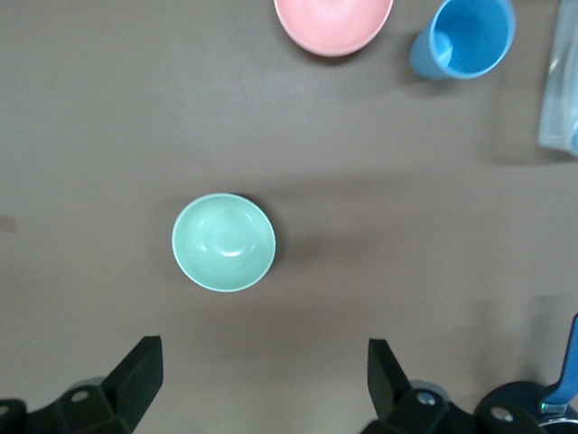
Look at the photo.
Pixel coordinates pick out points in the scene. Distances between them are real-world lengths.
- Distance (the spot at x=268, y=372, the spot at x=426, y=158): 16.1 inches
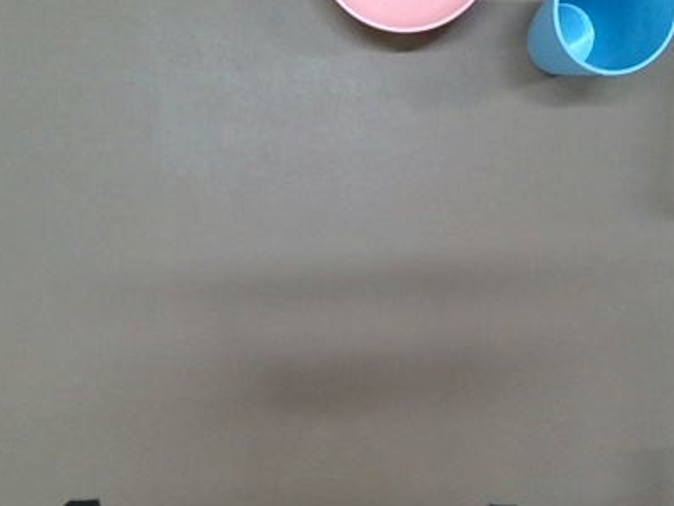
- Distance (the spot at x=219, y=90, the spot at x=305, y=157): 3.4 inches
